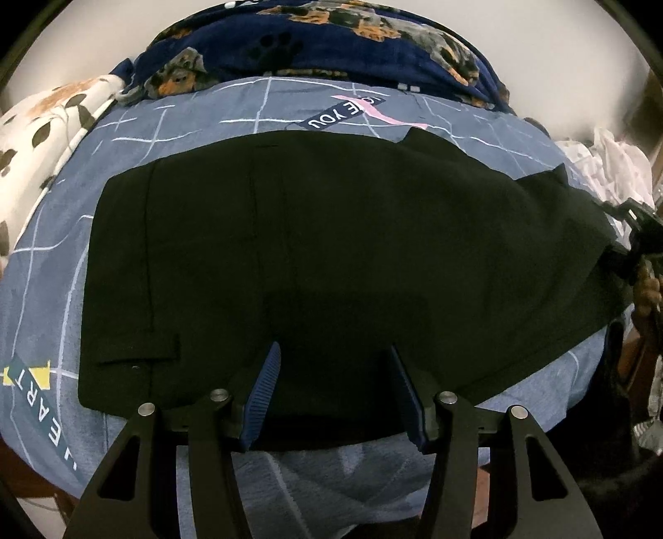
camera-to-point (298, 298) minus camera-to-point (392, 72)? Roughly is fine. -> About -19 cm.
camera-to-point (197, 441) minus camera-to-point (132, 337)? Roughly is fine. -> About -4 cm.
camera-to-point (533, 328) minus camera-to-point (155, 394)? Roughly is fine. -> About 5 cm.
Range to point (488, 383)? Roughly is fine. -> It's roughly 12 cm from the lens.
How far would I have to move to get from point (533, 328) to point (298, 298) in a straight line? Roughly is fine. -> Approximately 16 cm.
